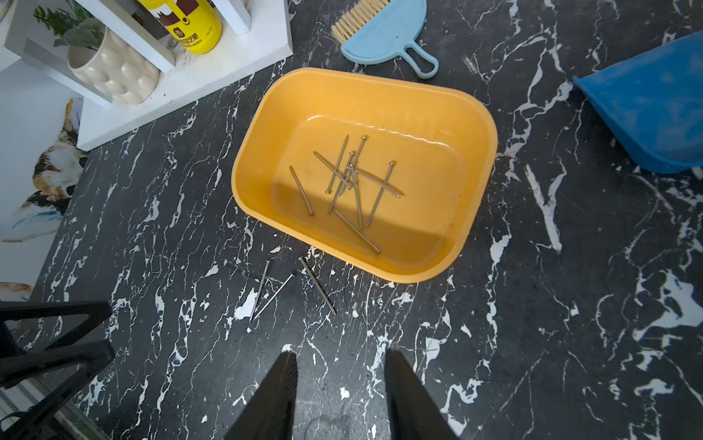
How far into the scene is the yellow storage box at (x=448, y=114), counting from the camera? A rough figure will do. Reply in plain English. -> Maybe 9 in.
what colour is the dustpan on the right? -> Blue
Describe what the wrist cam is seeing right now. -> A plastic bin sits on a dark marble-look surface with several nails inside it, and a few more nails lie just outside it. A small brush and part of a dustpan are toward the top and right, and a white shelf with a plant pot and a bottle is at the top left. The dark gripper fingers come in from the bottom edge.
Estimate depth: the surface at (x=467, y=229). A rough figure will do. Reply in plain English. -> It's 7 in away.
